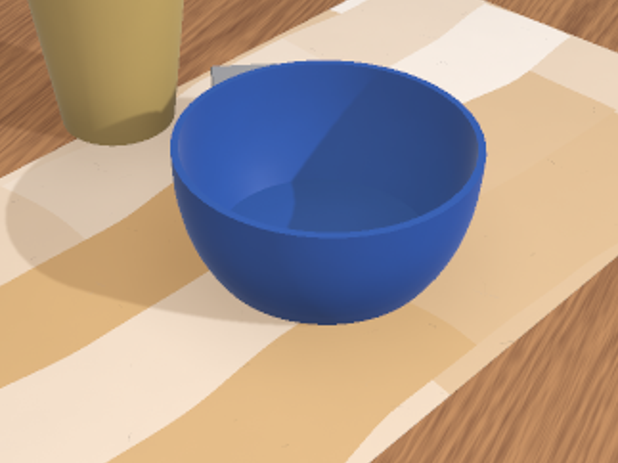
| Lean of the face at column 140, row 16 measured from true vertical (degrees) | 7 |
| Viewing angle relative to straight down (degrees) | 52 |
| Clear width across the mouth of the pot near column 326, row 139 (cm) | 13 |
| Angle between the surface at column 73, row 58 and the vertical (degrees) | 7 |
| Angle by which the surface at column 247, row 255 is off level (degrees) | 85 |
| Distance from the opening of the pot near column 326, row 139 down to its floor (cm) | 6 |
